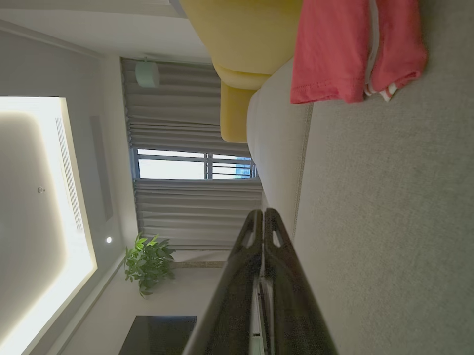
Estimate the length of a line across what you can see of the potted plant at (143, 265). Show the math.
Physical size ≈ 74.4 cm
Opposite edges: (129, 280), (168, 242)
Size in pixels = √((168 − 129)² + (280 − 242)²) = 54 px
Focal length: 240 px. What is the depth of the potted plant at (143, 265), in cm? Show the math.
Depth = focal length × physical size / size in pixels = 240 × 74.4 / 54 = 330.7 cm
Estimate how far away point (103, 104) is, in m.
3.282
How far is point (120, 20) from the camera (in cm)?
161.2
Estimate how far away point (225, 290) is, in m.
0.065
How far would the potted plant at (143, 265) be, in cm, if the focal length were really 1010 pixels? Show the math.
Depth = focal length × physical size / size in pixels = 1010 × 74.4 / 54 = 1391.6 cm
